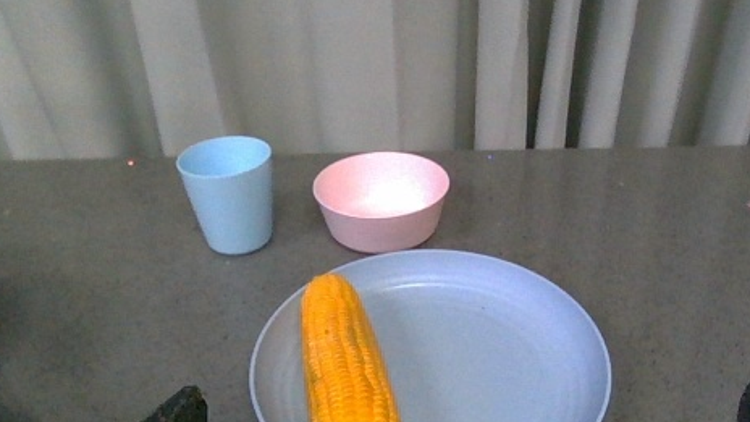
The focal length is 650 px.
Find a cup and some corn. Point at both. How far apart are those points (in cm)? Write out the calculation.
Cup: at (240, 225), depth ≈ 52.6 cm
Corn: at (354, 414), depth ≈ 33.8 cm
Difference across the image ≈ 15.6 cm
Depth difference = 52.6 − 33.8 = 18.8 cm
Straight-line distance = √(difference across the image² + depth difference²) = √(15.6² + 18.8²) = 24.4 cm
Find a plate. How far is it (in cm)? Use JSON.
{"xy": [498, 361], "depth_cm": 42.5}
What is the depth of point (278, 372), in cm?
39.8
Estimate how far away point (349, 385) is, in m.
0.35
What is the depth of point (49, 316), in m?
0.48
